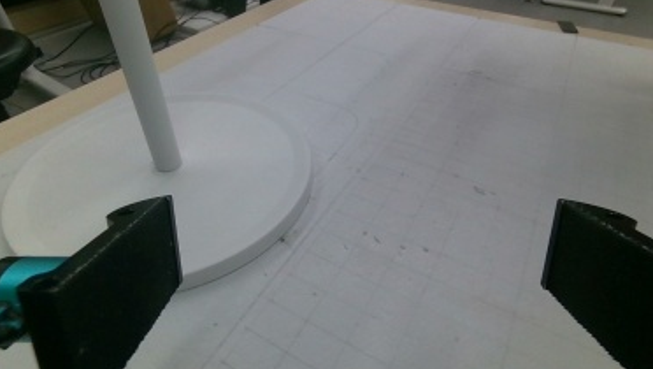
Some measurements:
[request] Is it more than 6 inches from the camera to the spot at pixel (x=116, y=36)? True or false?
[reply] true
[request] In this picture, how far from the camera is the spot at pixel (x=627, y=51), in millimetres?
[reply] 492 millimetres or so.
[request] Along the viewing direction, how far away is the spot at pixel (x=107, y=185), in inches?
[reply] The depth is 10.2 inches.
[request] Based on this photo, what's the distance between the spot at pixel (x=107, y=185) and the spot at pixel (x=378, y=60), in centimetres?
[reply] Roughly 32.1 centimetres.
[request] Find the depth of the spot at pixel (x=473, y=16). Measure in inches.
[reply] The camera is 22.9 inches from the spot at pixel (x=473, y=16).
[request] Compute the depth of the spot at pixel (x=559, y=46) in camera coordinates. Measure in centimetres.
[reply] 50.0 centimetres.
